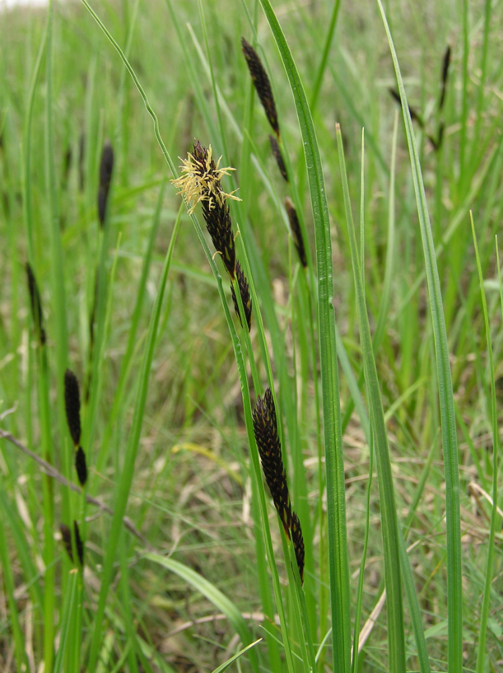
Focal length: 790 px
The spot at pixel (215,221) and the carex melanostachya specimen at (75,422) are 10.0 cm apart.
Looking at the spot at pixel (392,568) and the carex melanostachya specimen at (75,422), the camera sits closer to the spot at pixel (392,568).
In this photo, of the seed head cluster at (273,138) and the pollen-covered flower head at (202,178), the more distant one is the seed head cluster.
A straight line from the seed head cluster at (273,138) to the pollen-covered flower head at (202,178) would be 9.5 cm long.
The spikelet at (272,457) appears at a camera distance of 17.0 cm.
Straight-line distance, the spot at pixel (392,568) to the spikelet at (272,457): 3.5 cm.
